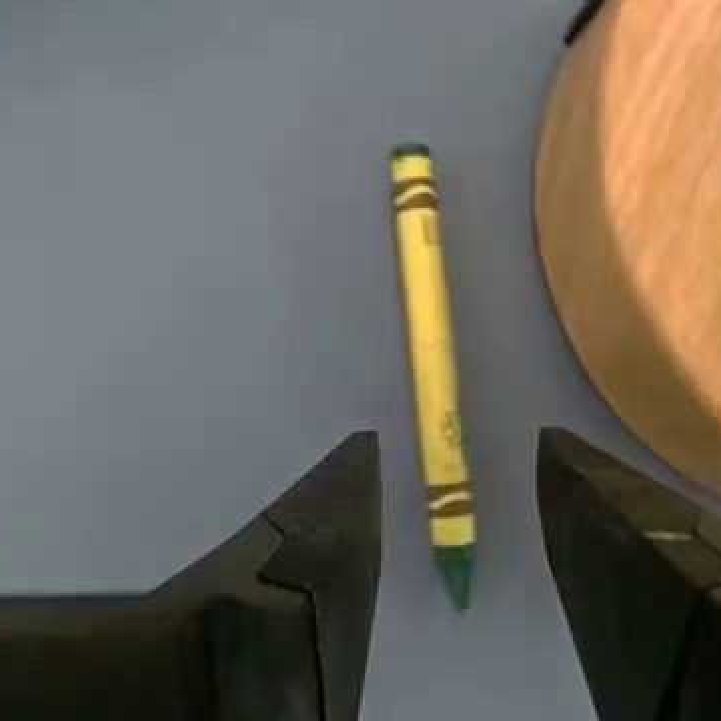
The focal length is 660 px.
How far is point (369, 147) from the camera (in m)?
0.138
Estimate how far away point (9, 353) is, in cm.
12.3
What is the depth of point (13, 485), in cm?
12.0
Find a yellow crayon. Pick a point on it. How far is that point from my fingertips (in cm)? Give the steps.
Where the fingertips would meet: at (459, 473), depth ≈ 10.9 cm
Yellow crayon: at (451, 523), depth ≈ 12.6 cm
Ahead = object depth − fingertip depth = 12.6 − 10.9 = 1.7 cm
Right of the fingertips ≈ 0.0 cm
Down from the fingertips ≈ 1.3 cm
Total distance = √(ahead² + right² + down²) = √(1.7² + 0.0² + 1.3²) = 2.1 cm
